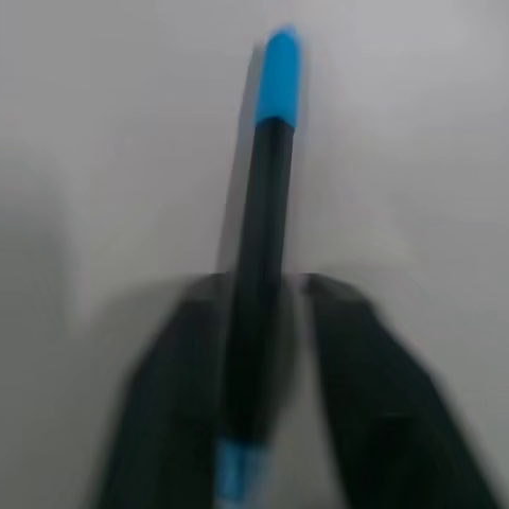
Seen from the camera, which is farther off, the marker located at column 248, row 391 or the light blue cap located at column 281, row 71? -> the light blue cap
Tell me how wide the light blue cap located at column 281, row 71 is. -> 10 mm
